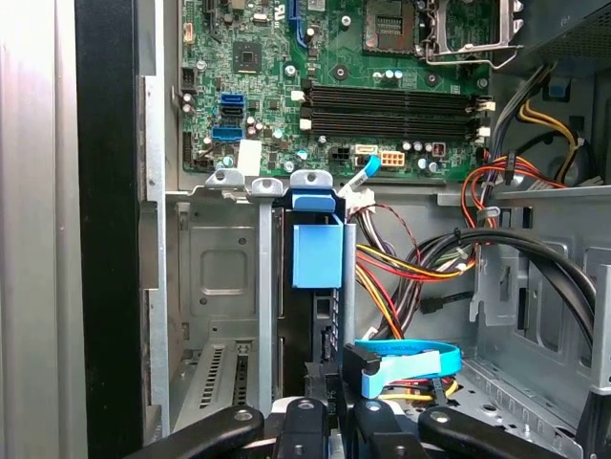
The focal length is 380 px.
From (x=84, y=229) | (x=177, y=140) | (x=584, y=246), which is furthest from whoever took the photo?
(x=177, y=140)

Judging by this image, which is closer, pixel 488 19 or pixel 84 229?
pixel 84 229

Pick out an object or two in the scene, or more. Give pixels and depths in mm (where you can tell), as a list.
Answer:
- blue flat cable (411, 365)
- disk (317, 257): 155 mm

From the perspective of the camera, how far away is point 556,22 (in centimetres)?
25.2

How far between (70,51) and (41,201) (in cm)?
11.6

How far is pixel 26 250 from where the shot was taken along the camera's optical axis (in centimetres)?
28.8

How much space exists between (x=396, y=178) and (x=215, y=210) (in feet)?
0.490

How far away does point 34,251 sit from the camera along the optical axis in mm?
289

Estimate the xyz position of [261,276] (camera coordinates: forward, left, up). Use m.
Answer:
(0.158, 0.019, -0.018)

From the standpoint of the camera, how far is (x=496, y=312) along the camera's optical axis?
277mm

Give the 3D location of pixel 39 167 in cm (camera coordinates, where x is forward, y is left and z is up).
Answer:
(28.6, 20.4, 5.1)

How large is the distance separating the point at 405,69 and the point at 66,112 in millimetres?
266

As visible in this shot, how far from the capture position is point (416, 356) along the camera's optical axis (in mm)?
149

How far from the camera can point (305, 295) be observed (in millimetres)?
160

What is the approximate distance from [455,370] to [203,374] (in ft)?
0.516

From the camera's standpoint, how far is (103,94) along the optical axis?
126 millimetres

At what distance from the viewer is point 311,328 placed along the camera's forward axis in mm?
161

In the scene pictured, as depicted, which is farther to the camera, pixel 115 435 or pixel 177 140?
pixel 177 140
